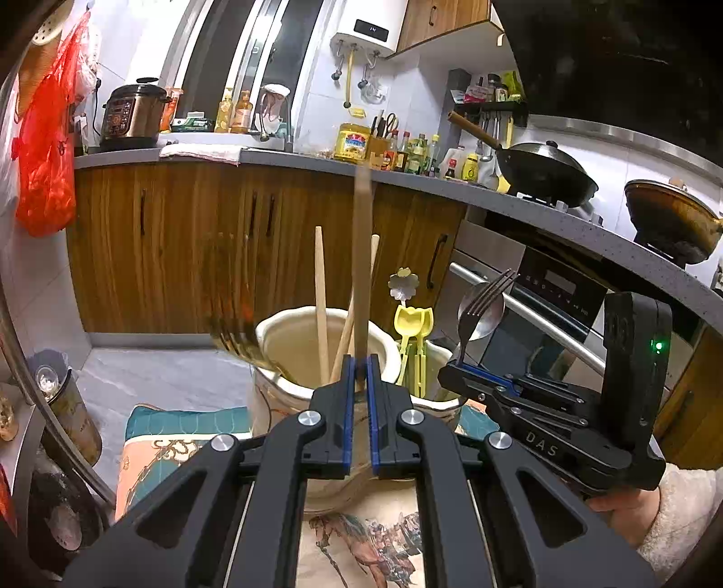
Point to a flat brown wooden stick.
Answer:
(362,253)

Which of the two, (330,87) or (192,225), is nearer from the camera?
(192,225)

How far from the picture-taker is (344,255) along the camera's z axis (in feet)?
3.606

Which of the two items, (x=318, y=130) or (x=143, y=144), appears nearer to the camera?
(x=143, y=144)

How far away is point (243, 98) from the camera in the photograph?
1139mm

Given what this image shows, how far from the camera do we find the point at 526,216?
0.436 meters

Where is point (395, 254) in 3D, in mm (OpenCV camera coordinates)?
(119, -137, 896)

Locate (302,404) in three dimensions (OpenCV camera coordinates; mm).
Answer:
(-26, 49, 119)

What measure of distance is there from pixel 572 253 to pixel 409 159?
1.047 meters

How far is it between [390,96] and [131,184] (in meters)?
1.404

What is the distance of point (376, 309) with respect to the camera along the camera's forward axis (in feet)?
3.343

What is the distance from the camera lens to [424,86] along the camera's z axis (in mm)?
1158

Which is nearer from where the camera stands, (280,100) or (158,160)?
(158,160)

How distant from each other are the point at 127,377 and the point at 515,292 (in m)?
1.264

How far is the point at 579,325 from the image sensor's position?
1.212ft

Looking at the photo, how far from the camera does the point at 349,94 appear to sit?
125.1cm

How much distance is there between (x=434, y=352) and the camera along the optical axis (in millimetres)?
235

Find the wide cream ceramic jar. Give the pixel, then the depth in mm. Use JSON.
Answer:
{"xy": [289, 339], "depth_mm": 171}

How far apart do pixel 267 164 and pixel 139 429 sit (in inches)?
32.67
